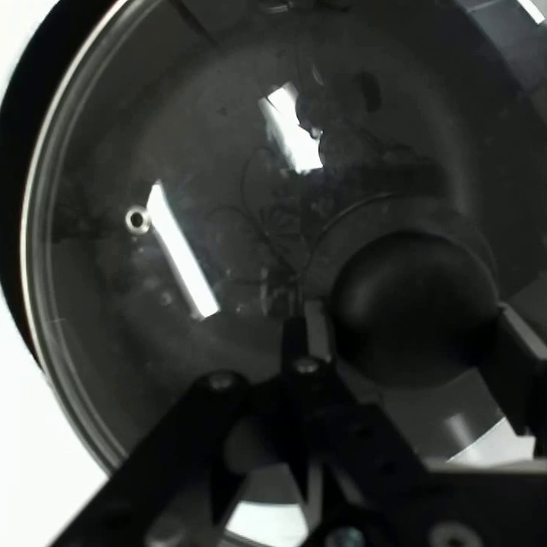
need width of the dark knob
a) 4 centimeters b) 9 centimeters c) 1 centimeter d) 2 centimeters
a

How far is the pot at (4, 190) located from the dark knob at (414, 297)?
a) 15 centimeters b) 25 centimeters
a

Along the viewing direction, how far away is the pot?
a) 41 centimeters b) 20 centimeters
b

